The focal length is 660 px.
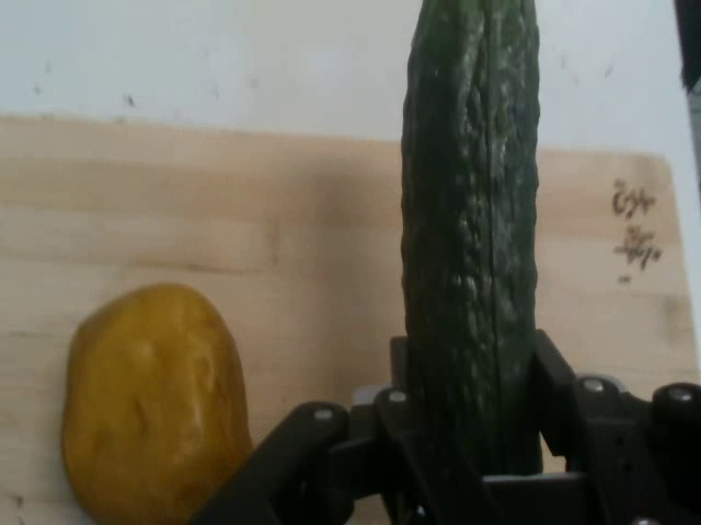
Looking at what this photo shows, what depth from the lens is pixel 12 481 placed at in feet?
0.800

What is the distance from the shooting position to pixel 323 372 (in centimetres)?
26.5

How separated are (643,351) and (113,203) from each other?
232 millimetres

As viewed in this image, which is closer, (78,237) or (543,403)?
(543,403)

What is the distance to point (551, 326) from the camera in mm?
279

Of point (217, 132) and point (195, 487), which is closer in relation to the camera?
point (195, 487)

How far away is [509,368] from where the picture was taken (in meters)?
0.153

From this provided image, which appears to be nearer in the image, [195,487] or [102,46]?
[195,487]

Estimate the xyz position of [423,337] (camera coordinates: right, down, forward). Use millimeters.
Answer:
(17, 18, 158)

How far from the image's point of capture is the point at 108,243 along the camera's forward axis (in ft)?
0.914

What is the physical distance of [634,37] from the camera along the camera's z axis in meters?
0.357

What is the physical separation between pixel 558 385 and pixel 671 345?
0.538 feet

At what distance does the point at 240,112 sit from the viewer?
0.334m

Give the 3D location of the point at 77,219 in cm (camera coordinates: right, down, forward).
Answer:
(-11.6, -1.8, 28.2)

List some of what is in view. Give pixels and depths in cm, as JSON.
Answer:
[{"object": "yellow-orange fruit", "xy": [153, 398], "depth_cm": 21.0}, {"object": "cucumber", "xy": [471, 251], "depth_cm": 15.1}]

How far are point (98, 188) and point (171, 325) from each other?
3.82 inches

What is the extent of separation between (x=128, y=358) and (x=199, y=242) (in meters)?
0.077

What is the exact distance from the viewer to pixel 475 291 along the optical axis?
151mm
